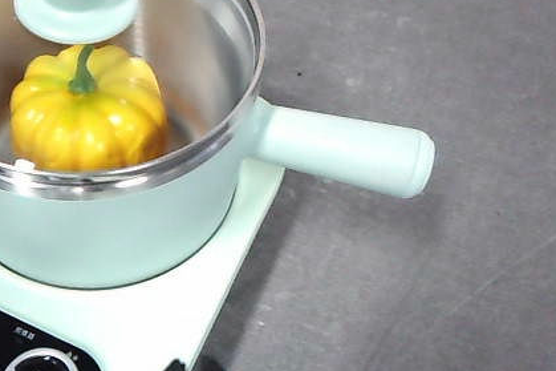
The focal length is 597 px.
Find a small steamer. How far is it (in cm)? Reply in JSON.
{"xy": [100, 218], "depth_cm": 24.4}
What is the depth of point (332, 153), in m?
0.272
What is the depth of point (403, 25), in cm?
49.0
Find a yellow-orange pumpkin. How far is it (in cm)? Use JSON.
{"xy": [88, 107], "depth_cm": 28.7}
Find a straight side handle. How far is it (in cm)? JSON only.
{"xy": [346, 147], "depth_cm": 27.0}
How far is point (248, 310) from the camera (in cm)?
35.4
